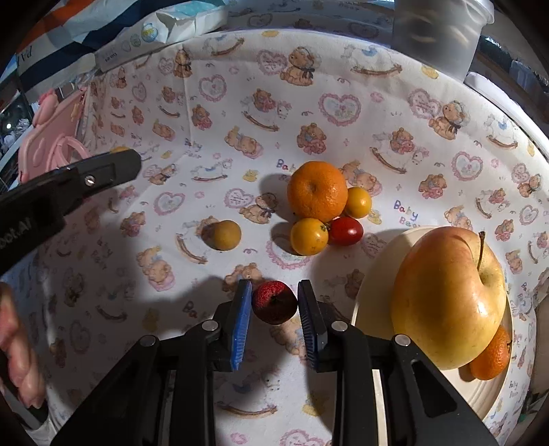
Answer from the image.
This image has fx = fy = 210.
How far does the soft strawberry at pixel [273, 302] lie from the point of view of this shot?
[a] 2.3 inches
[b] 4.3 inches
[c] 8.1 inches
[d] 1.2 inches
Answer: b
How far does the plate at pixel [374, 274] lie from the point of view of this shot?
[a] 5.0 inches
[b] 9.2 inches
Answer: a
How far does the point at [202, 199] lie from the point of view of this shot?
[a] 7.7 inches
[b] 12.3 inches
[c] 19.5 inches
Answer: a
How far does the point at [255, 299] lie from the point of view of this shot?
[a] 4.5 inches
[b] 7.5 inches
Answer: a
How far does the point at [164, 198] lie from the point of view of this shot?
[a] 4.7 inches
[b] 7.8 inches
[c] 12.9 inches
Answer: b
